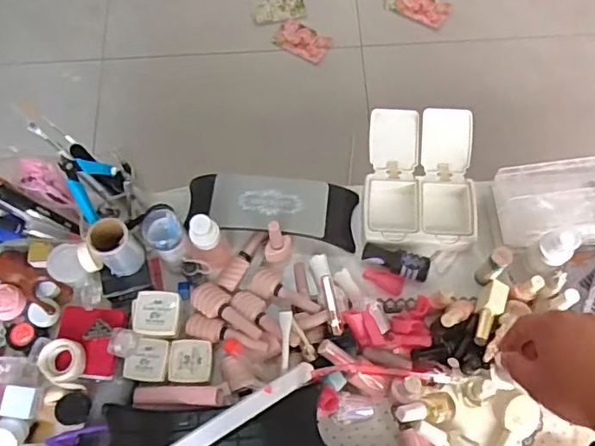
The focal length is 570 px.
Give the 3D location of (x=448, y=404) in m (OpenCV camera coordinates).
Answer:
(0.162, 0.195, 0.612)

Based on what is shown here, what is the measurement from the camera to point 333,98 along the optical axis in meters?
1.73

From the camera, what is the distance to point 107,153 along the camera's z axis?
165.0 cm

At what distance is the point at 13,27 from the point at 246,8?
85.8cm

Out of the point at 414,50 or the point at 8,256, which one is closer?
the point at 8,256

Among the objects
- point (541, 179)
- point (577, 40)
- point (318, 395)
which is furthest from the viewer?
point (577, 40)

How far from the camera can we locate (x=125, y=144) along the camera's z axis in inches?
66.07

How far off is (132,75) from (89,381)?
1205mm

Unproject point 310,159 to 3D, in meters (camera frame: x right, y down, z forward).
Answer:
(0.042, -0.196, 1.767)

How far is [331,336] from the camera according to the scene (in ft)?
2.09

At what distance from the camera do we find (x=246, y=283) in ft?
2.21

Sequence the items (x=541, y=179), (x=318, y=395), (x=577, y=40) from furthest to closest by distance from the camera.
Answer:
(x=577, y=40), (x=541, y=179), (x=318, y=395)

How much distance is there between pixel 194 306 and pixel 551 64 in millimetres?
1375

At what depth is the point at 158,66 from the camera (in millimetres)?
1664

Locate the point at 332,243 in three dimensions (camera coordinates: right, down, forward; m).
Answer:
(0.043, 0.025, 0.699)

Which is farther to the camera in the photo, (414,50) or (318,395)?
(414,50)

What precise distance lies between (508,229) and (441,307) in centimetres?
12.3

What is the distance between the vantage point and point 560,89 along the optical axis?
1617 mm

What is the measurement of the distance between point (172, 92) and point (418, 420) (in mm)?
1350

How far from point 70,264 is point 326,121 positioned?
3.941ft

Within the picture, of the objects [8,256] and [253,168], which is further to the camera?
[253,168]

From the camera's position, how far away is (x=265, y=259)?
2.263 feet

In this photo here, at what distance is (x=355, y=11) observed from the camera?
174.3cm
